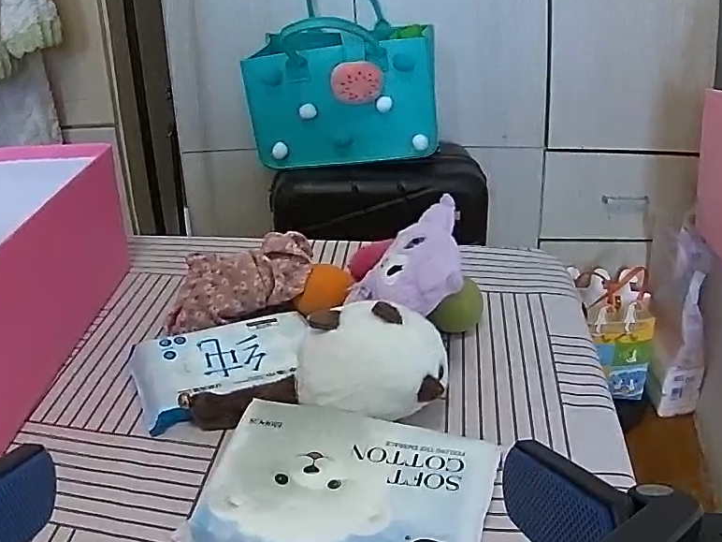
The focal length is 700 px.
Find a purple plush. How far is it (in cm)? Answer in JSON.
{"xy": [417, 262], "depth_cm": 41.1}
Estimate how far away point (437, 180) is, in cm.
109.9
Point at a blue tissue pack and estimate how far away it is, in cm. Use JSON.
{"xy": [221, 365], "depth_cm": 43.7}
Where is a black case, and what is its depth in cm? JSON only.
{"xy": [380, 201], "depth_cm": 110.2}
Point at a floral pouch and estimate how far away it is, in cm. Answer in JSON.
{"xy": [239, 281], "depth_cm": 48.1}
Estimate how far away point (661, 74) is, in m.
1.13
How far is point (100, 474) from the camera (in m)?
0.37
